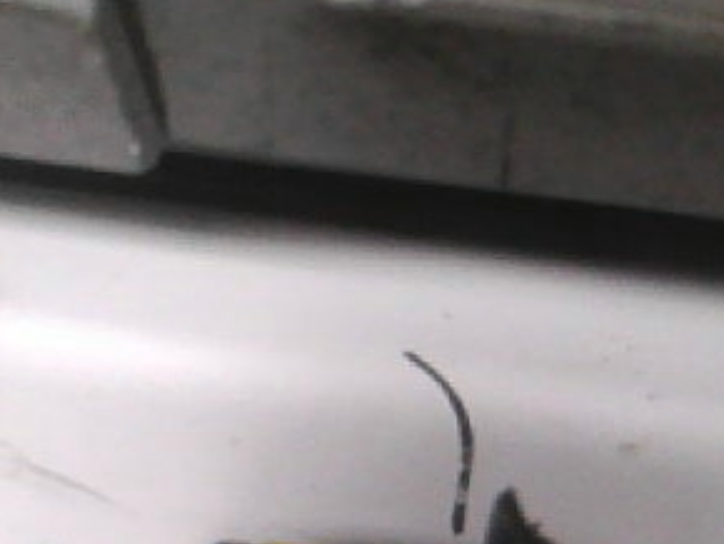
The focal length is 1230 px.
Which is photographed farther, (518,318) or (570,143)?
(518,318)

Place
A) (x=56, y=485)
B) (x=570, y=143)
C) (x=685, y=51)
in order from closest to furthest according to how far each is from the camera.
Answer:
(x=685, y=51) → (x=570, y=143) → (x=56, y=485)

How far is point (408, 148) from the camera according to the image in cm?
12.6

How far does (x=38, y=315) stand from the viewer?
0.182 meters

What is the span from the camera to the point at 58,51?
0.341 ft

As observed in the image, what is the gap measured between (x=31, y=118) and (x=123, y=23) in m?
0.021

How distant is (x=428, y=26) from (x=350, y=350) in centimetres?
8.9

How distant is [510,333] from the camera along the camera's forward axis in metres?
0.185

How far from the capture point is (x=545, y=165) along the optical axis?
12.6cm

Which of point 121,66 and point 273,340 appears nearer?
point 121,66

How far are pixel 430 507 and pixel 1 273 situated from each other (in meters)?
0.073

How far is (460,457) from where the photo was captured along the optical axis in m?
0.180

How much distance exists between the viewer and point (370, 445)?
18.0cm

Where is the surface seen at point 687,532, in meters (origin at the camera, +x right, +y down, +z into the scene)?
(0.046, 0.037, 0.180)

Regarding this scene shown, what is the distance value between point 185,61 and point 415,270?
8.1cm

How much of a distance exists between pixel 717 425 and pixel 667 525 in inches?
0.65

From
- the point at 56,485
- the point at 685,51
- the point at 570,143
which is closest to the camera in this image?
the point at 685,51

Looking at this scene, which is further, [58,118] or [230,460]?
[230,460]

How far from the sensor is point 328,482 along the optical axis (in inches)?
7.02

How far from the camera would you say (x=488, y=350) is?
185mm

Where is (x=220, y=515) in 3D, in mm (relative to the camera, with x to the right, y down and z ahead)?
(-20, 35, 176)

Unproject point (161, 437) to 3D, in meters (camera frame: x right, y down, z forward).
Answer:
(-0.030, 0.024, 0.179)
